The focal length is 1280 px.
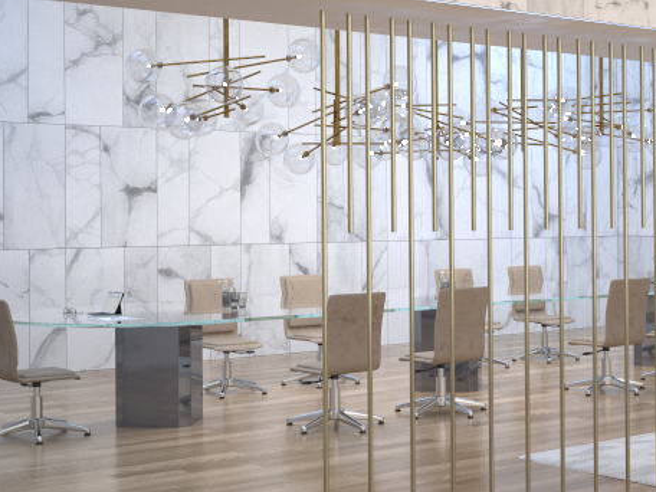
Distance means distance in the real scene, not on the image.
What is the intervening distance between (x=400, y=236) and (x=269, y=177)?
195 centimetres

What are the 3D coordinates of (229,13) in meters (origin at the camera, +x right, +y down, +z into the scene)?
(-0.46, -1.09, 6.05)

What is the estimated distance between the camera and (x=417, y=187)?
1563 centimetres

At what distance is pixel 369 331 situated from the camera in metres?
5.79

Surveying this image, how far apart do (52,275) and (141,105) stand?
3849 mm

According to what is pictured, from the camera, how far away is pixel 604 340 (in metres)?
10.7

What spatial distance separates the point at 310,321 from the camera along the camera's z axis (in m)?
12.2

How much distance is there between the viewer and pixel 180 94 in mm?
13856

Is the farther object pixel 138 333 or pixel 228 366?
pixel 228 366

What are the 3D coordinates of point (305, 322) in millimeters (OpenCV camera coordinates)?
(-202, 724, 12149)

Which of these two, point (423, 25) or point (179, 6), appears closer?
point (179, 6)

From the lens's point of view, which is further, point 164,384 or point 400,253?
point 400,253

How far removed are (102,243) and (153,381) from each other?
159 inches

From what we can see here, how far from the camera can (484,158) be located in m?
10.7

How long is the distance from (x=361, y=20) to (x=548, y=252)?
11.0 meters

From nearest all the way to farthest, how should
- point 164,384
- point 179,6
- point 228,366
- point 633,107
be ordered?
point 179,6 → point 164,384 → point 228,366 → point 633,107

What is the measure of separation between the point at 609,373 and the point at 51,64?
6328 millimetres

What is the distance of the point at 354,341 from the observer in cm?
923

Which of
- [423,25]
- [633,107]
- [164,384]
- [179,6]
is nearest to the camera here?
[179,6]

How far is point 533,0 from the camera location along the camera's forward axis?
5.95 metres

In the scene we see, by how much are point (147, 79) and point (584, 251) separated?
876cm

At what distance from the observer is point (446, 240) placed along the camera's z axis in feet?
52.1

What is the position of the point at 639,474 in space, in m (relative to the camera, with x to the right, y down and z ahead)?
(1.83, 1.34, 7.41)
